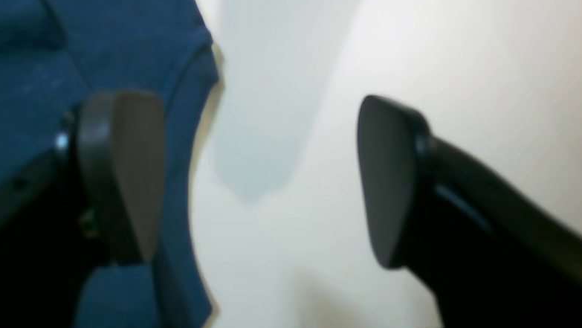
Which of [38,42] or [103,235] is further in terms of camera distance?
[38,42]

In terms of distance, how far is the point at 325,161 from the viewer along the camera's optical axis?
279mm

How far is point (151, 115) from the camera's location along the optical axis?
3.86 inches

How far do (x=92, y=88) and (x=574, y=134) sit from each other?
433 mm

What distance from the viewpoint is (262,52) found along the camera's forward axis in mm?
260

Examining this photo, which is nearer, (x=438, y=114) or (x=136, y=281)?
(x=136, y=281)

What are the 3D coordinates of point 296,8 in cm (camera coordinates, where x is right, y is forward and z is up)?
(0.3, 27.3, 10.5)

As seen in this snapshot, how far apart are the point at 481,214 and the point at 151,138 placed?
0.073 meters

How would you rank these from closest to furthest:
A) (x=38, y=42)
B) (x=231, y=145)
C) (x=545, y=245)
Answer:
(x=545, y=245), (x=38, y=42), (x=231, y=145)

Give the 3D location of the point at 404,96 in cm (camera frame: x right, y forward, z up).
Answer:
(8.5, 31.5, 5.1)

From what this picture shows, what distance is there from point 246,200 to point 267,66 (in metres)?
0.087

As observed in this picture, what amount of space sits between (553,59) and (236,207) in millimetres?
347

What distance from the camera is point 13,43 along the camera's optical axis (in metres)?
0.194

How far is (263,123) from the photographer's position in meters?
0.258

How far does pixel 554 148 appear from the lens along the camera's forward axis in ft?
1.311

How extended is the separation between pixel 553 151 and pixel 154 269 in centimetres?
37.1

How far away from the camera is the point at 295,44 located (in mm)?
271

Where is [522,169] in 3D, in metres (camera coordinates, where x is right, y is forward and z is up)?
(0.203, 0.376, -0.005)

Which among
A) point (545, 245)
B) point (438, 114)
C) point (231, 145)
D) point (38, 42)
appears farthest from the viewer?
point (438, 114)

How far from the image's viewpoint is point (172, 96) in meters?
0.229

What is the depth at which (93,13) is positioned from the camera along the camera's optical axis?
21.3cm

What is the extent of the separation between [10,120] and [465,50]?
333 mm

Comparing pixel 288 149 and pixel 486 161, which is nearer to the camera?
pixel 288 149
